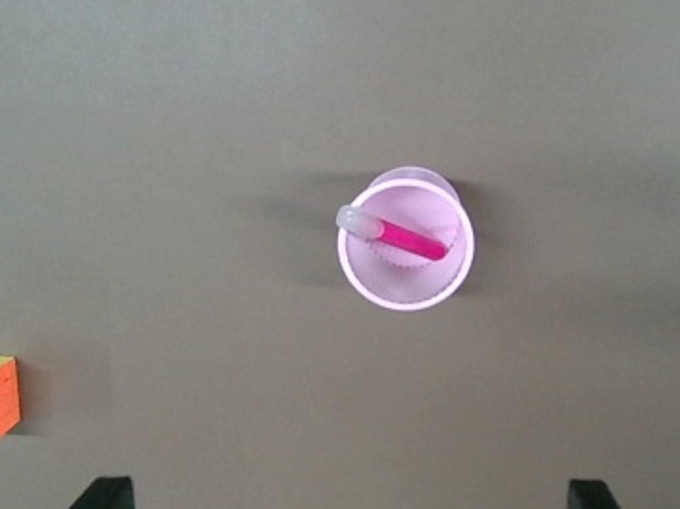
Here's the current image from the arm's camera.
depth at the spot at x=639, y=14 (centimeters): 52.6
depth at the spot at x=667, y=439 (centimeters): 59.7
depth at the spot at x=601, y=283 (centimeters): 57.4
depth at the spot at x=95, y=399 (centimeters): 64.7
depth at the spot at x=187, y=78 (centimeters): 57.7
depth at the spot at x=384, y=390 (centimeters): 61.5
